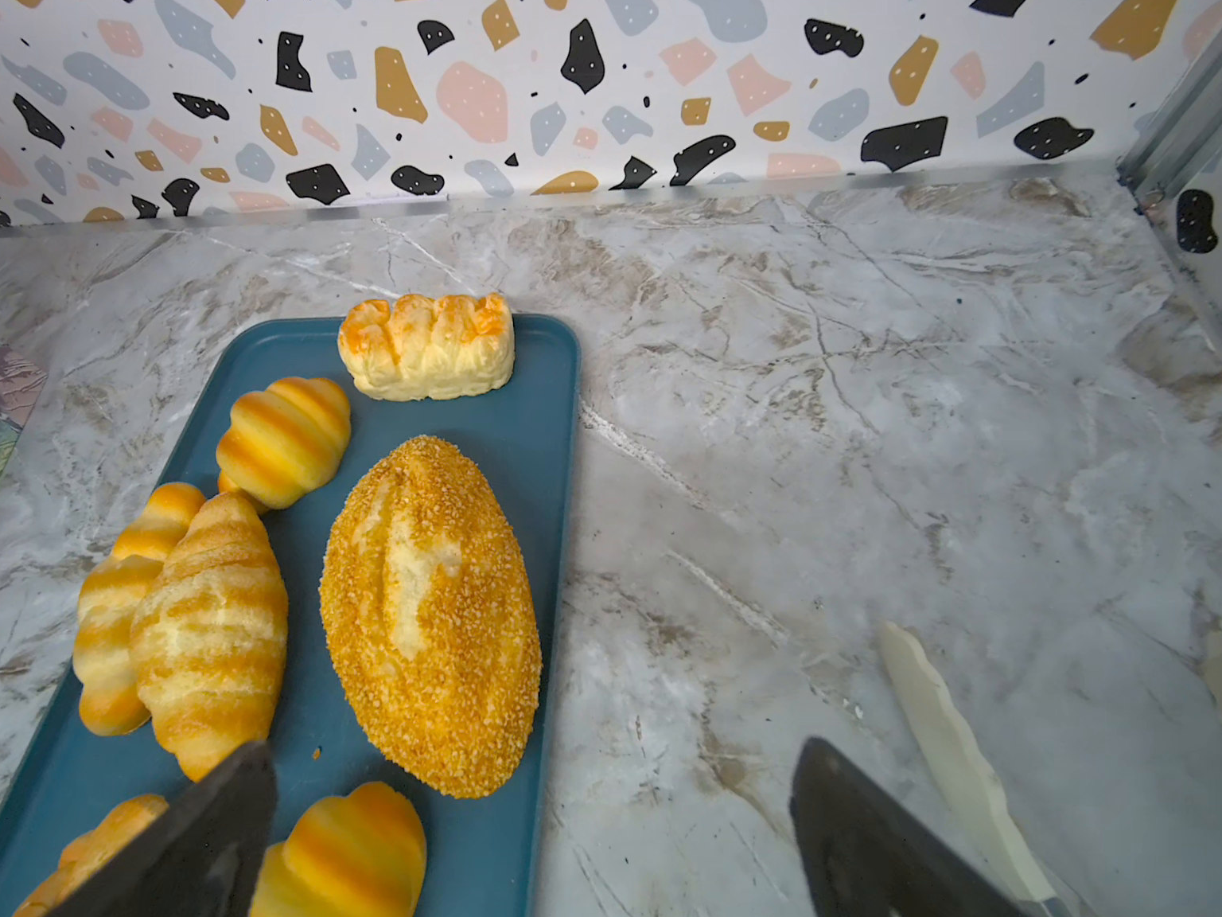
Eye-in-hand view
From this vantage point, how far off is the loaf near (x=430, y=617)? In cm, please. About 23.0 cm
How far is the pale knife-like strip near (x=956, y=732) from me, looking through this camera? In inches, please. About 7.9 in
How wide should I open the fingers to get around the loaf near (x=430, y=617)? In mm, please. About 93 mm
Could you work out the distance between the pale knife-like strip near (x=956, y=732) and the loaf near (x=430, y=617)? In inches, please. About 8.2 in
